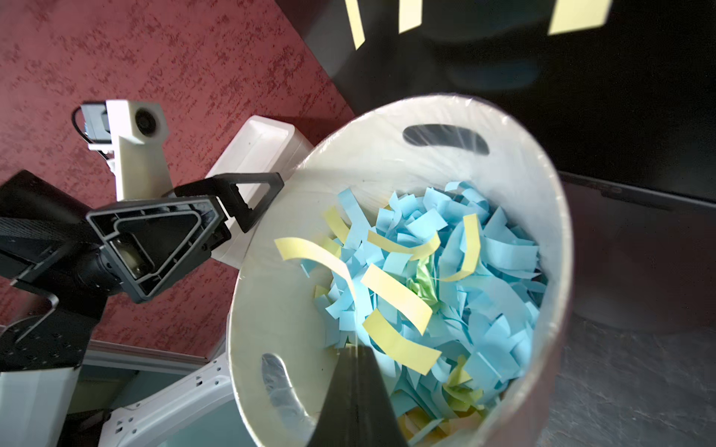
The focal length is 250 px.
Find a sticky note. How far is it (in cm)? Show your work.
Pixel: (414, 356)
Endpoints: (364, 321), (432, 365)
Apparent size = sqrt((432 - 364)^2 + (365 - 321)^2) = 81 px
Actual size ≈ 6.2 cm
Depth = focal length * actual size / apparent size = 250 * 6.2 / 81 = 19.1 cm
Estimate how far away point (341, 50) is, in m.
0.28
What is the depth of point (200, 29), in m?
0.50
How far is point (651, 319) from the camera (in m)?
0.27
